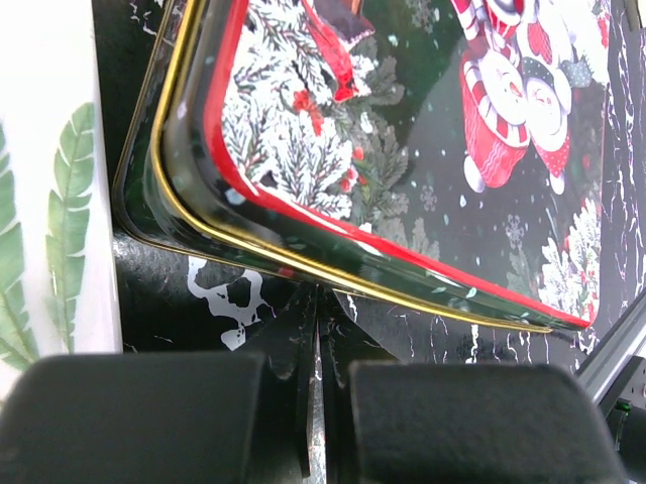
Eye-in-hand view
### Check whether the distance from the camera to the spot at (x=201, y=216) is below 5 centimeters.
nope

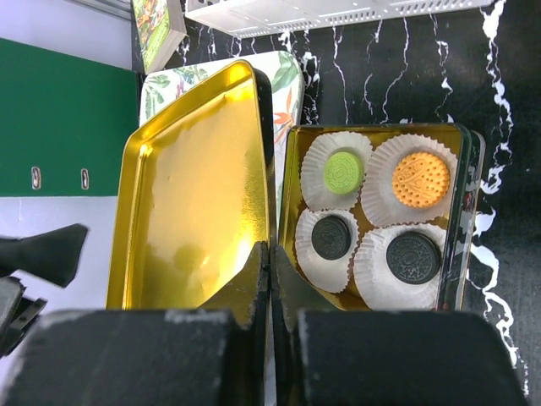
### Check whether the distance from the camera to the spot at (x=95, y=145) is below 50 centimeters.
nope

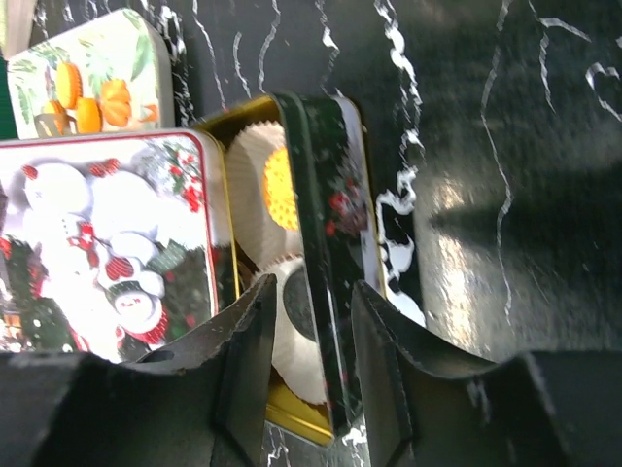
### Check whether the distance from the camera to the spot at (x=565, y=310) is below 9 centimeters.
nope

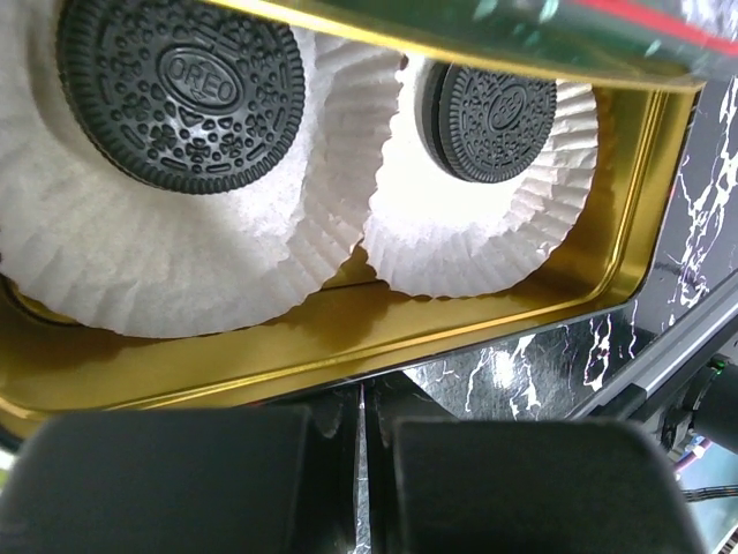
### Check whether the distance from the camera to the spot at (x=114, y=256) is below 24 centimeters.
yep

